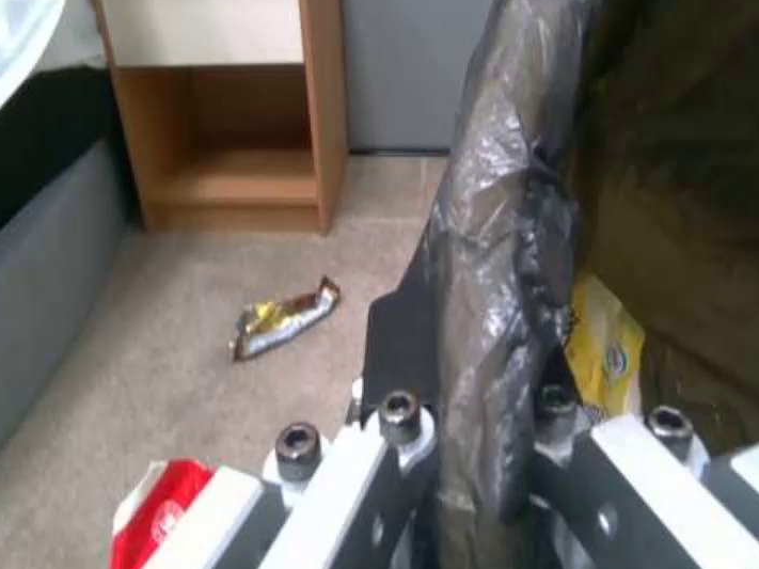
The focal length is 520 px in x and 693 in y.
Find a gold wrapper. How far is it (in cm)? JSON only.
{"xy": [266, 325], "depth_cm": 82.7}
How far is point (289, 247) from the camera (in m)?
1.04
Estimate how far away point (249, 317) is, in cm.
81.2
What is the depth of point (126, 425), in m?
0.73
